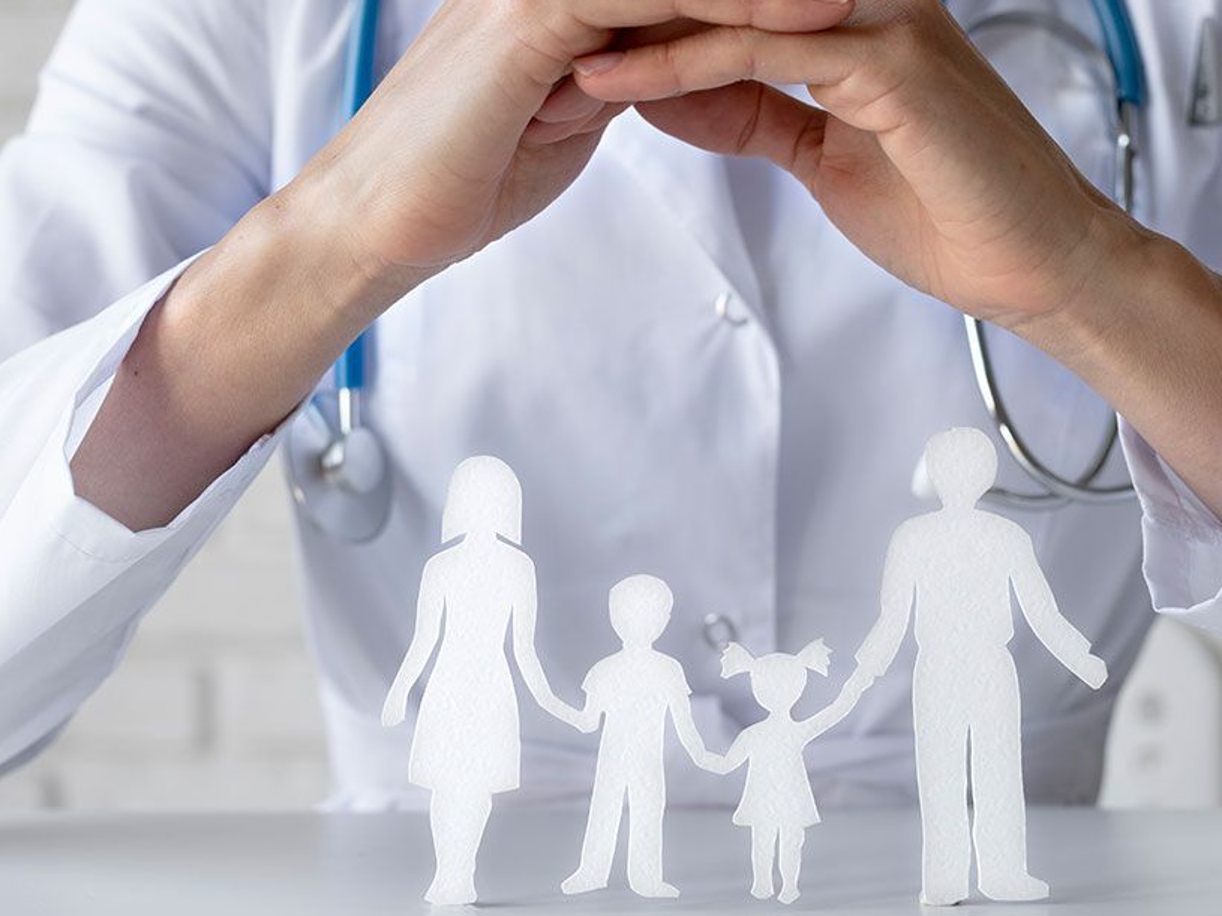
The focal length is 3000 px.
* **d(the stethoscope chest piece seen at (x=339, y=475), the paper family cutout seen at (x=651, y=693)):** 0.204 m.
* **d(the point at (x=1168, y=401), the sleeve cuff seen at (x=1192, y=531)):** 0.040 m.
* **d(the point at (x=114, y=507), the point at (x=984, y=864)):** 0.264 m.
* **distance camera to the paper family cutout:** 0.769 m.
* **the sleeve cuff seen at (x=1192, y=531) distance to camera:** 0.834 m.
